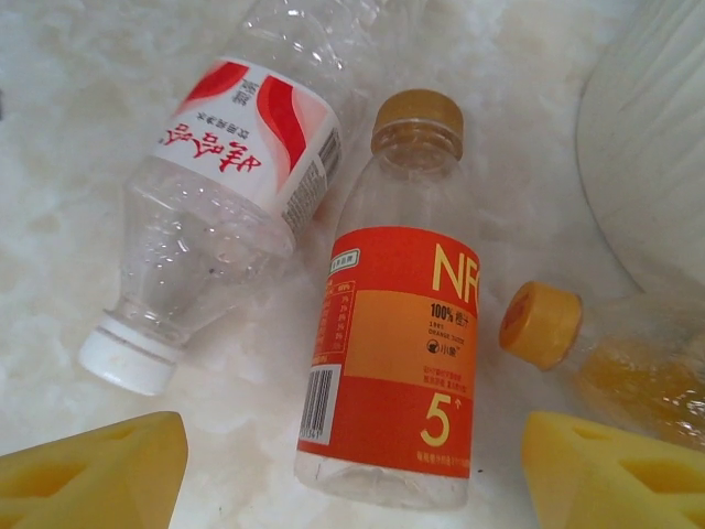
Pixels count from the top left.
Is the gripper to the left of the bin at (661, 132) in the image?

Yep.

Euclidean distance, fingertips → the orange bottle at (402, 354)?

42 millimeters.

Is the amber bottle at (633, 375) located on the left relative to the gripper in this image?

Nope.

